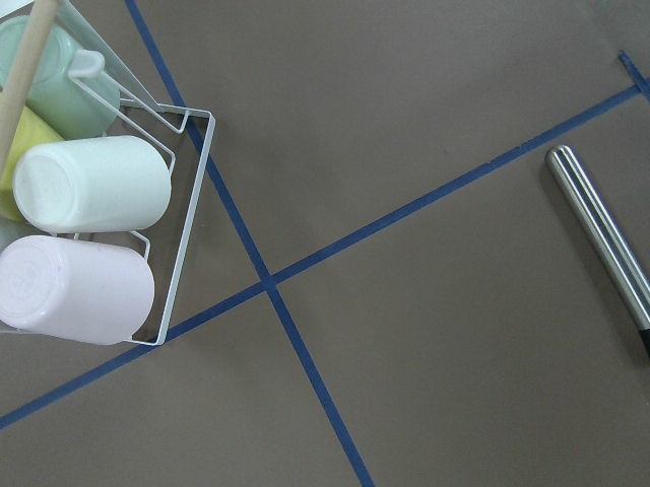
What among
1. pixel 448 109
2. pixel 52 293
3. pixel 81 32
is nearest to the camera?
pixel 52 293

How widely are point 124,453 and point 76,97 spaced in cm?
30.1

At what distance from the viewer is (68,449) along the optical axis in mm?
422

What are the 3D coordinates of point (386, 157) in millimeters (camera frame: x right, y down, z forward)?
(58, -85, 451)

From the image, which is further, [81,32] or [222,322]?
[222,322]

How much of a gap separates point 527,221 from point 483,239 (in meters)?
0.04

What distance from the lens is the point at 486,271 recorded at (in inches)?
16.73

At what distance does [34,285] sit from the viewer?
0.28 meters

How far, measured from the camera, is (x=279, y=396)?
41.8 cm

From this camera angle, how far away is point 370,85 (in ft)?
1.53

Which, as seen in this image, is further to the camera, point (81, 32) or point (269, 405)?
point (269, 405)

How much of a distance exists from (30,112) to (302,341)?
27.6cm

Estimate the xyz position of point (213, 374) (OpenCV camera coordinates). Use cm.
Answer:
(-10.1, 11.6, 42.5)

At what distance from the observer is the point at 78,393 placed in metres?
0.43

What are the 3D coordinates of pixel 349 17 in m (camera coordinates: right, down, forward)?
(0.025, -0.233, 0.481)

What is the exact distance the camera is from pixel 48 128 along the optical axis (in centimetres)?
34.4

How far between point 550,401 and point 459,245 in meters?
0.15

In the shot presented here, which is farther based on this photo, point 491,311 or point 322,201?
point 322,201

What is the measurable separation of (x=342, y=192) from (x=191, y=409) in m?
0.24

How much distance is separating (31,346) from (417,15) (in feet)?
1.62

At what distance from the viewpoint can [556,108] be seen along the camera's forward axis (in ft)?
1.47

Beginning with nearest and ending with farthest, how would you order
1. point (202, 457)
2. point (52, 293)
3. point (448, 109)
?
point (52, 293), point (202, 457), point (448, 109)

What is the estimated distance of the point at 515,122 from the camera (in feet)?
1.47
